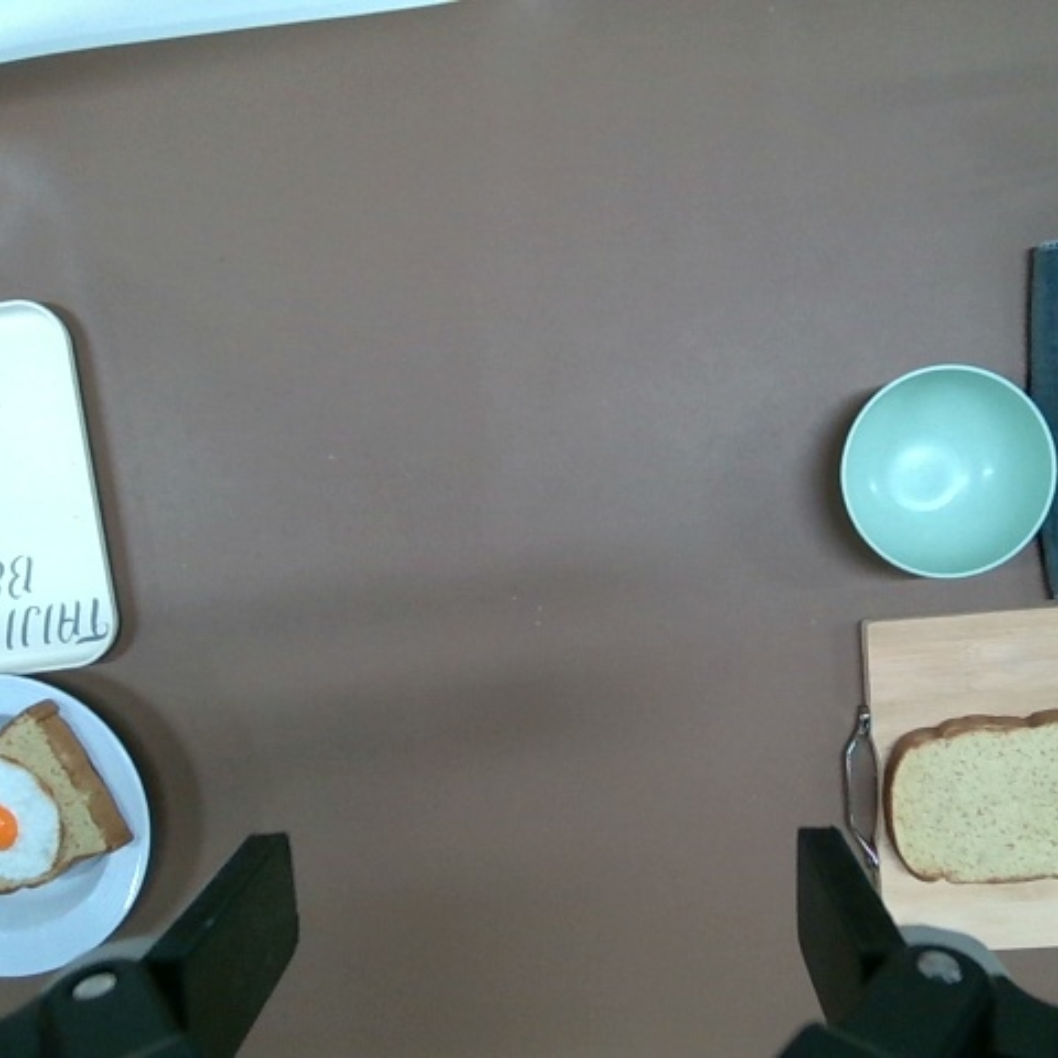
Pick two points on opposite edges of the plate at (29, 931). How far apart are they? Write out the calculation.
Real span ≈ 21.5 cm
Opposite edges: (22, 677), (22, 975)
Span in pixels = 975 - 677 = 298 px
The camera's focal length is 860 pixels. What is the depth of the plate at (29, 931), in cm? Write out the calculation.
Depth = focal length * real span / span in pixels = 860 * 21.5 / 298 = 62.0 cm
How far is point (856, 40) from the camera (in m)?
0.57
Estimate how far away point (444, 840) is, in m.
0.62
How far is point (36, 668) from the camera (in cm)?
62.2
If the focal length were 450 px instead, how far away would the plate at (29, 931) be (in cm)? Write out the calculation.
Depth = focal length * real span / span in pixels = 450 * 21.5 / 298 = 32.5 cm
